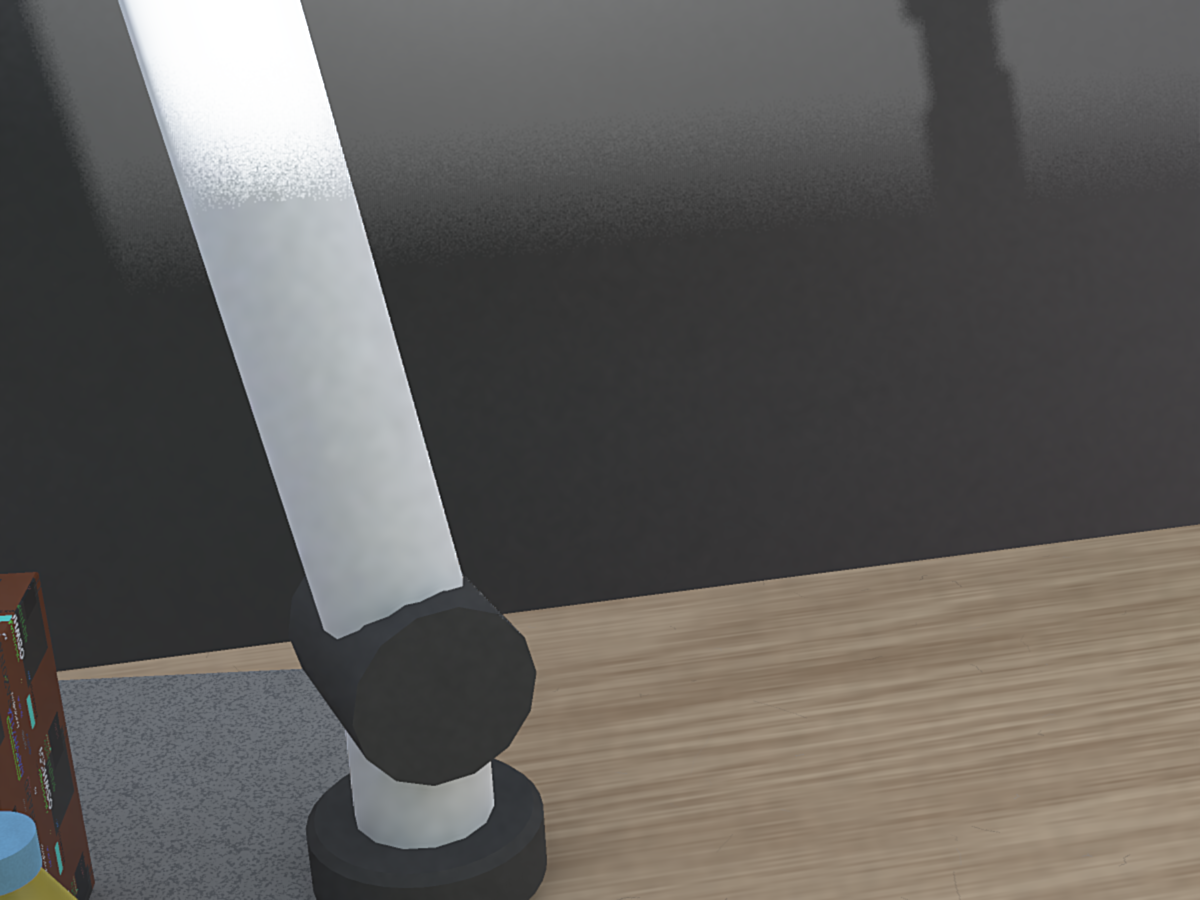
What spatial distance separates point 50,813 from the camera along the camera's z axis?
0.75 metres

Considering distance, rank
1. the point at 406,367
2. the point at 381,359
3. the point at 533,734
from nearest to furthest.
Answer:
the point at 381,359 < the point at 533,734 < the point at 406,367

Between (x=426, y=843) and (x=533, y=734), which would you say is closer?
(x=426, y=843)

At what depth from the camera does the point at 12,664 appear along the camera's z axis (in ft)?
2.34

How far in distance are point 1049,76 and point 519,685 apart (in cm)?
79.1

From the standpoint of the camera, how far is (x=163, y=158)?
124.8 centimetres

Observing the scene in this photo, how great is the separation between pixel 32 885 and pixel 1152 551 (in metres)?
0.69

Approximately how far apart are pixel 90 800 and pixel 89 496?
48.6 centimetres

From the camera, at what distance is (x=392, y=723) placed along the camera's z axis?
2.376 feet

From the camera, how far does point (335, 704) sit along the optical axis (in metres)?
0.74

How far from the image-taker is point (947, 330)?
140.7cm

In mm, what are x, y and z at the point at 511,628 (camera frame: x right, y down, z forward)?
(-35, 71, 734)

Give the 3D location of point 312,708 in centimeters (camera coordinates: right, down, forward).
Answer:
(-14.8, 13.3, 94.8)

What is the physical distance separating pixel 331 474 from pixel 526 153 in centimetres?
63.9

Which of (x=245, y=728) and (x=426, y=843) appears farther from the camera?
(x=245, y=728)

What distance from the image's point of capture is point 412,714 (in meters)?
0.73

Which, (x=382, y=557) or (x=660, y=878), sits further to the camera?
(x=660, y=878)

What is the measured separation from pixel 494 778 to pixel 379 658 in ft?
0.42

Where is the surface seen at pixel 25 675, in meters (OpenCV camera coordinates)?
(-0.228, 0.089, 0.730)

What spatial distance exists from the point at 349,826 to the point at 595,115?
0.65 meters

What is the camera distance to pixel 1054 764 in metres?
0.87

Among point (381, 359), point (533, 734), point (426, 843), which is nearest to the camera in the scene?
point (381, 359)

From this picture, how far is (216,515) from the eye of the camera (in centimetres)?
135.2
